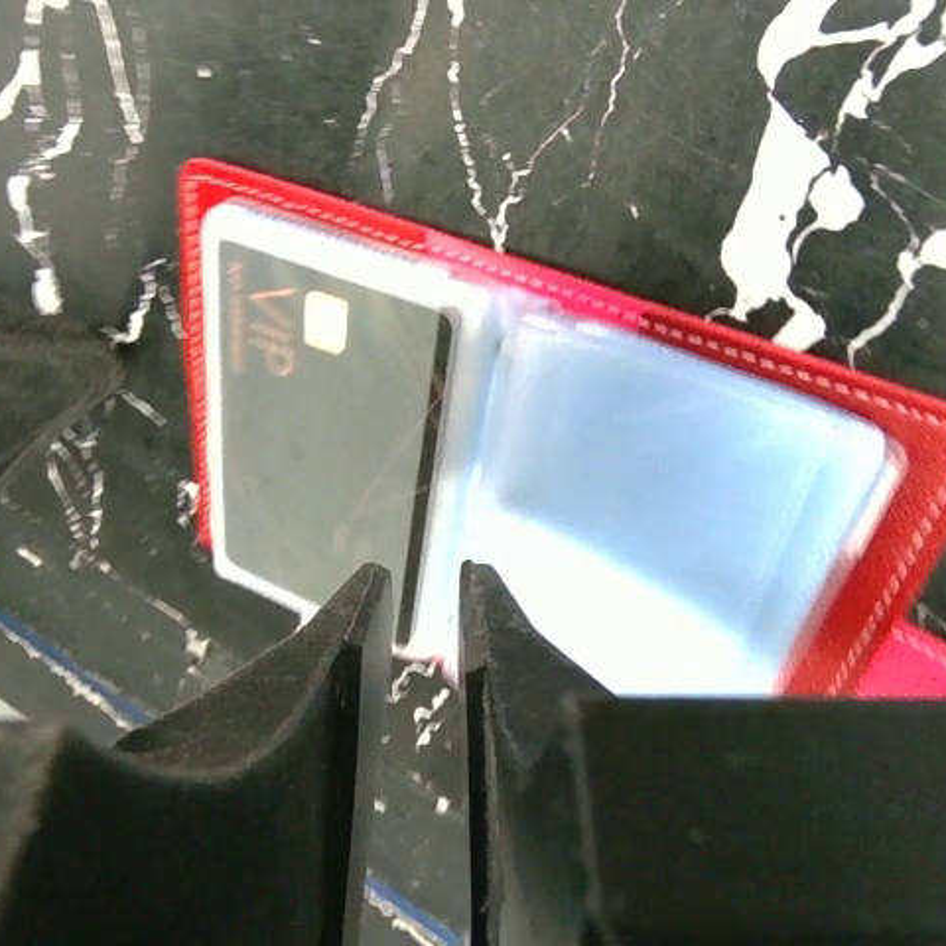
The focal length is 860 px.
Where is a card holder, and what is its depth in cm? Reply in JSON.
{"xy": [710, 491], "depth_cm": 14.5}
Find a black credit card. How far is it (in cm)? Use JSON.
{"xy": [332, 345], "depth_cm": 16.8}
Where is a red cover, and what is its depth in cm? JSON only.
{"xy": [941, 432], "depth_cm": 13.1}
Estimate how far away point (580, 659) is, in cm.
17.4
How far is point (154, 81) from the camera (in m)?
0.175
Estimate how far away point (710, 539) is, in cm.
14.8
